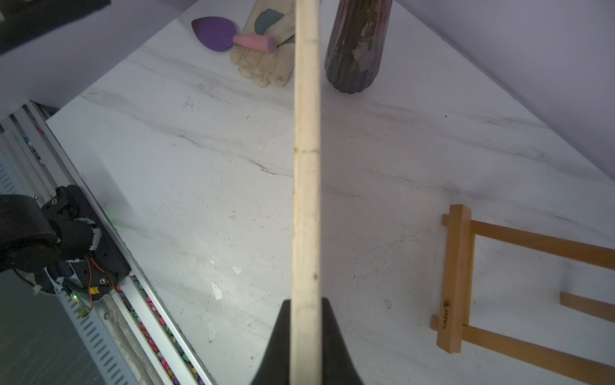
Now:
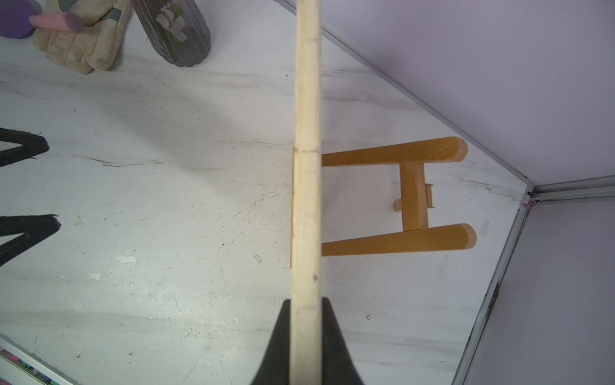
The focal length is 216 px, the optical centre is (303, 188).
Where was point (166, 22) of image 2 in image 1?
[359, 54]
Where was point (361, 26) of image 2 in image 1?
[550, 77]
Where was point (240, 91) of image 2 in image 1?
[394, 124]
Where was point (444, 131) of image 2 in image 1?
out of view
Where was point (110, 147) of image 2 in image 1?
[269, 154]
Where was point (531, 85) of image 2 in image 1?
out of view
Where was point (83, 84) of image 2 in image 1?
[258, 95]
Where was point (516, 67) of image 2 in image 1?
out of view
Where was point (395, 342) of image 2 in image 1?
out of view
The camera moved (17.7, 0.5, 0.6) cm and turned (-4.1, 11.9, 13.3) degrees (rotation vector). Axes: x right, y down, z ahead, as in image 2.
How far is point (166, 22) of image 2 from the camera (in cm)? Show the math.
Same point in image 1: (359, 54)
Lens distortion: small, but non-square pixels can throw off triangulation
Depth by eye ~ 32.7 cm
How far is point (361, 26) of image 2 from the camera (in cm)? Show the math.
Same point in image 1: (550, 77)
Lens distortion: small, but non-square pixels can throw off triangulation
Depth by eye ~ 42.9 cm
